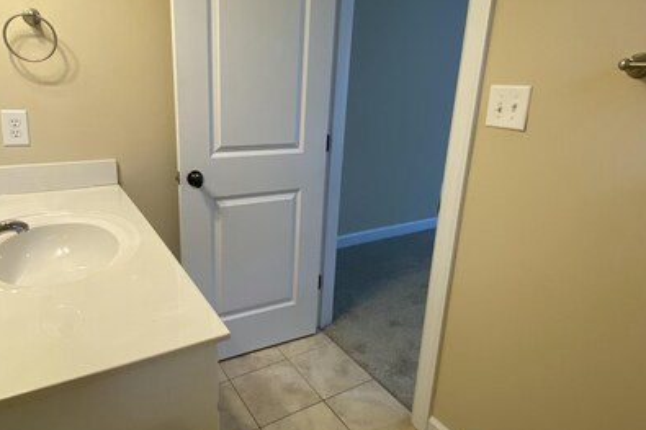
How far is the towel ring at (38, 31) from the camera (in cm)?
136.0
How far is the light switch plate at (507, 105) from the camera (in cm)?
116.1
